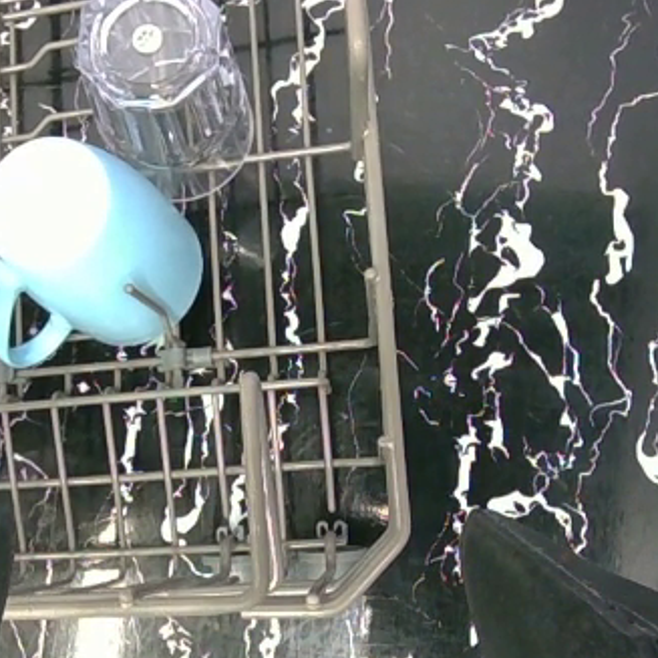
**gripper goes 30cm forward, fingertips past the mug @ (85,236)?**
Yes

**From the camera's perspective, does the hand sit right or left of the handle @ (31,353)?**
Right

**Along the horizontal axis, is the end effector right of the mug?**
Yes

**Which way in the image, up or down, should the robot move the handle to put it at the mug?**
Up

